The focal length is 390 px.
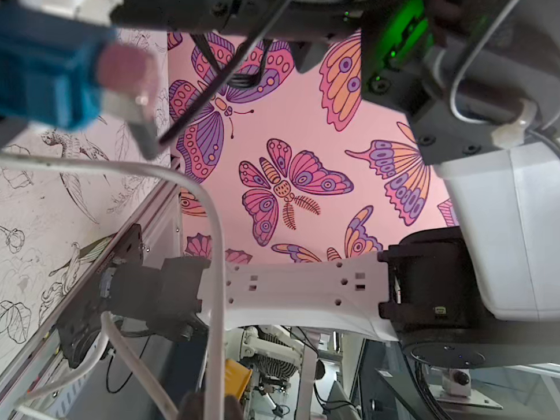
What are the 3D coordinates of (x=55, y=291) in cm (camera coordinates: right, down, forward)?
(-22.9, 7.7, 36.3)

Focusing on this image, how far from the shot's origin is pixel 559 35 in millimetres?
146

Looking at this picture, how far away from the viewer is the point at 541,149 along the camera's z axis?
0.645ft

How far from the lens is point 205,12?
124 millimetres

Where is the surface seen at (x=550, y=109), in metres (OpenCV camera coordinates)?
(0.096, -0.035, 0.160)

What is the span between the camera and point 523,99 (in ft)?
0.50

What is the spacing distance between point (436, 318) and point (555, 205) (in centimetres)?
13.3

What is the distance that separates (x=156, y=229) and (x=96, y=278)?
19.9cm

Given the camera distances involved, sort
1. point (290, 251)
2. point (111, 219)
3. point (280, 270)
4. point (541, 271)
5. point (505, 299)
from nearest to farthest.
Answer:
point (541, 271), point (505, 299), point (280, 270), point (111, 219), point (290, 251)

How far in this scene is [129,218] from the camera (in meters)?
0.53

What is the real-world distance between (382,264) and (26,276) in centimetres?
31.9

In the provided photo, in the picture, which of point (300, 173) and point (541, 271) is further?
point (300, 173)

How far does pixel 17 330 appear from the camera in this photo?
1.024 ft

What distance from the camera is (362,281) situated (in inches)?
14.61

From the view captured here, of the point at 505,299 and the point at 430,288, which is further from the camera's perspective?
the point at 430,288

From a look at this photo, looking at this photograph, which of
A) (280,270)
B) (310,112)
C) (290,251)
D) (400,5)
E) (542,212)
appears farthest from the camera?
(290,251)

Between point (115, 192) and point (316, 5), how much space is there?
1.333ft

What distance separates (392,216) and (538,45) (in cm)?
59.4

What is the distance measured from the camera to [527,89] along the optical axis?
0.15m

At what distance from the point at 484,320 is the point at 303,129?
0.43 m

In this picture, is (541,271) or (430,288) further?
(430,288)

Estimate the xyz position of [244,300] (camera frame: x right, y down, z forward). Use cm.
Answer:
(-4.0, 8.5, 39.9)

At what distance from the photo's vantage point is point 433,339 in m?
0.32
